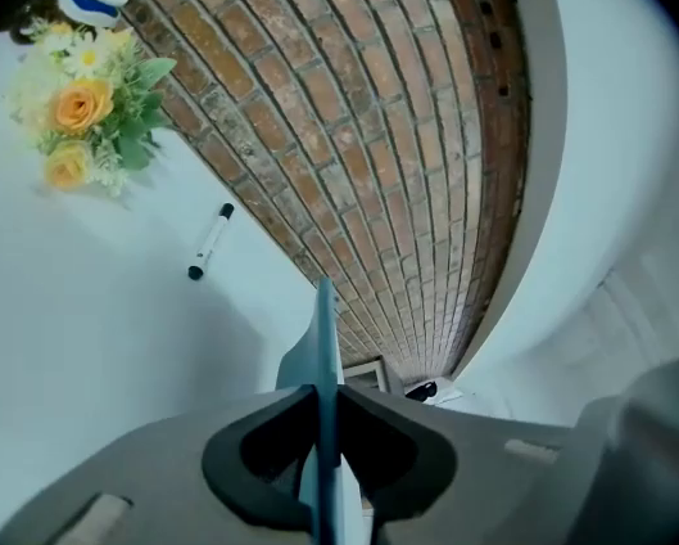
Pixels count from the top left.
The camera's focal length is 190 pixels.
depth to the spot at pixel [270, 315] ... 28 cm.
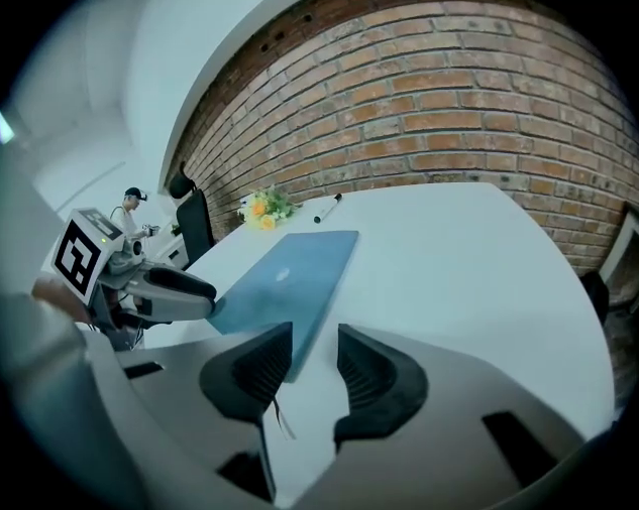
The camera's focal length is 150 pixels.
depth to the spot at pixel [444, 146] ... 31 cm.
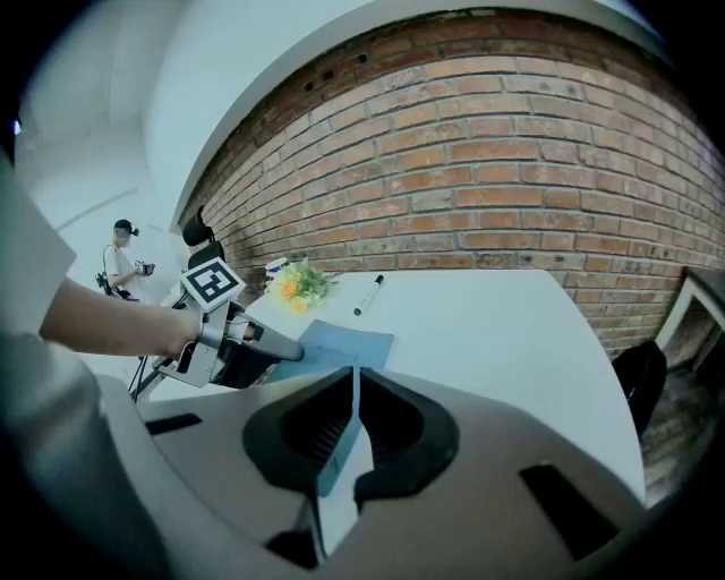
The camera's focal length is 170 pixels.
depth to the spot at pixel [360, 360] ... 23 cm.
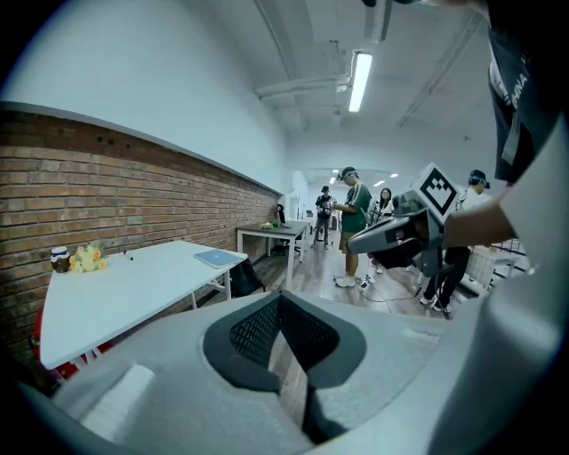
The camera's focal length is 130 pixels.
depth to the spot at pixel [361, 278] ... 192 cm.
